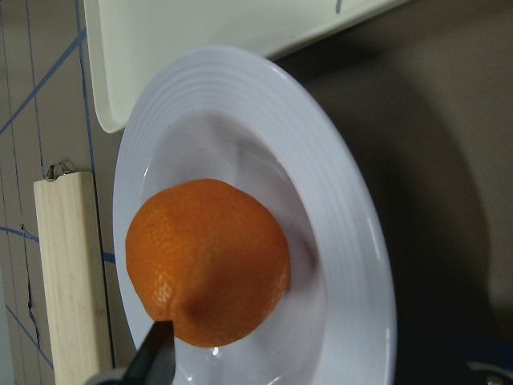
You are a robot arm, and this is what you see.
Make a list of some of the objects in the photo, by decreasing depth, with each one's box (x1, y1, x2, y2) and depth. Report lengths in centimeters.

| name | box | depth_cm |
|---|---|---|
| light wooden block | [34, 172, 111, 385] | 44.2 |
| white plastic tray | [84, 0, 407, 133] | 30.1 |
| white plate | [114, 47, 396, 385] | 16.7 |
| orange fruit | [126, 179, 290, 347] | 14.1 |

